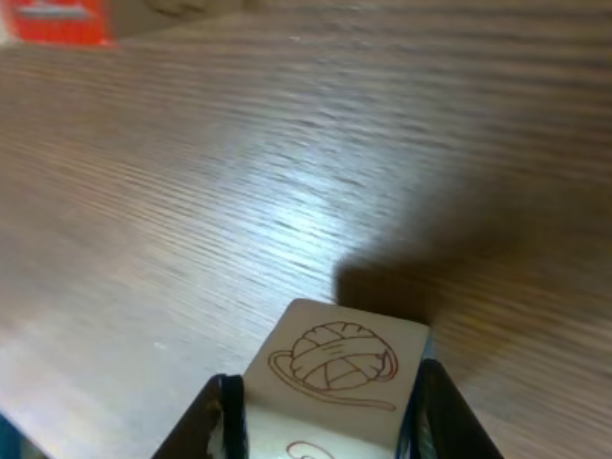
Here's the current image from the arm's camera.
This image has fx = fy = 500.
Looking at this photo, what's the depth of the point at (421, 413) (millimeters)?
83mm, roughly.
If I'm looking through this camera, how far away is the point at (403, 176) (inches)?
It's roughly 3.5in from the lens.
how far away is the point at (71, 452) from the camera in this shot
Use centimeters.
39.7cm from the camera.
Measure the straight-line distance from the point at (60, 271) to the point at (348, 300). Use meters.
It comes to 0.160m.
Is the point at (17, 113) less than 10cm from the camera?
No
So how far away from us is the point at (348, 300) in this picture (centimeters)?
11.3cm, roughly.
